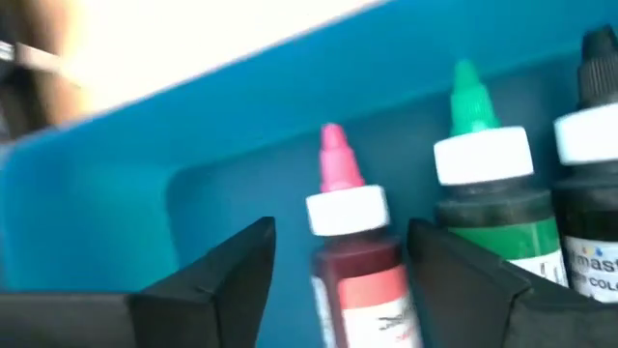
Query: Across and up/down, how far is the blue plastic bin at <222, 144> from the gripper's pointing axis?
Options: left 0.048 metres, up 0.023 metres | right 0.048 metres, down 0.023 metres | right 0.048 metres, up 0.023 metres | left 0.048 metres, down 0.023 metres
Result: left 0.048 metres, up 0.023 metres
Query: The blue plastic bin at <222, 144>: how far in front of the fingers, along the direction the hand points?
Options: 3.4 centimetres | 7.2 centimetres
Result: 3.4 centimetres
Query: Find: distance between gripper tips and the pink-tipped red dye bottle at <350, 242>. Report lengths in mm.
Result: 9 millimetres
